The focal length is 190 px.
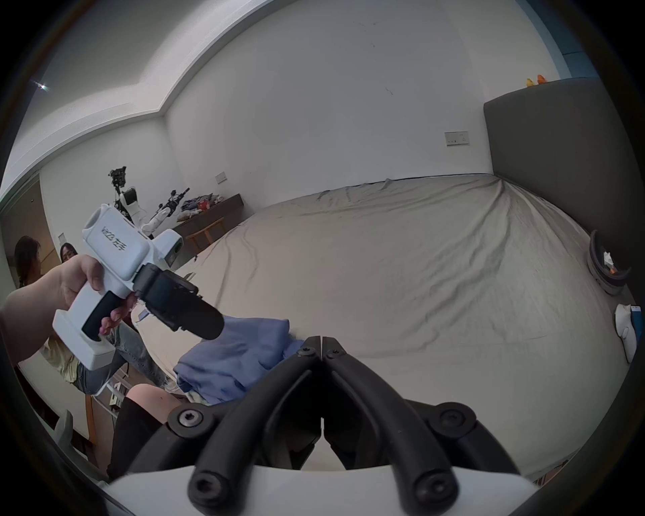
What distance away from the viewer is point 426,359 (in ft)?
0.71

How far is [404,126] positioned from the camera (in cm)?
100.9

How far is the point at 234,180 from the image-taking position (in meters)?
1.74

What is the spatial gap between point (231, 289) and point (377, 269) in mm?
447

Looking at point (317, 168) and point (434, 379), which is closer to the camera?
point (434, 379)

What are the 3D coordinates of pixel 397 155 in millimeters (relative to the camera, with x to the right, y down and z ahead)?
(523, -722, 1141)

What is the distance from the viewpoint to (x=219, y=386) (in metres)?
0.23

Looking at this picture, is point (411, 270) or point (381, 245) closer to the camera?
point (411, 270)

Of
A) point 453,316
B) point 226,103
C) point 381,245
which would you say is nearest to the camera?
point 453,316

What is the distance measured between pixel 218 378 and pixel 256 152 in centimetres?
175.9

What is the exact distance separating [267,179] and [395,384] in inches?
69.80

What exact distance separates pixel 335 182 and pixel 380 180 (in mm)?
351

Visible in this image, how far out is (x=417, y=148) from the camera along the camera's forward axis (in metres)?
1.06

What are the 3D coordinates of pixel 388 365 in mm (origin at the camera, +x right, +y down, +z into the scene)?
(93, 152, 233)

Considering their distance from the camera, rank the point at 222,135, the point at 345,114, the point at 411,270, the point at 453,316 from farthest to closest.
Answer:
the point at 222,135 → the point at 345,114 → the point at 411,270 → the point at 453,316

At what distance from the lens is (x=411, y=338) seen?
256 millimetres

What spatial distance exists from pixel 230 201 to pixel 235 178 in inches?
10.15

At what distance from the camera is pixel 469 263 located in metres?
0.34

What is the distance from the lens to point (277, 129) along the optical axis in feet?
4.30

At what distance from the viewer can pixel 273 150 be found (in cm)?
143.5

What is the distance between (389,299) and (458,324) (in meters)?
0.14

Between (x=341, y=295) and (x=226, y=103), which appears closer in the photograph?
(x=341, y=295)

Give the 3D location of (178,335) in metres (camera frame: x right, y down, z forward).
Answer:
(-0.429, 0.229, 0.433)
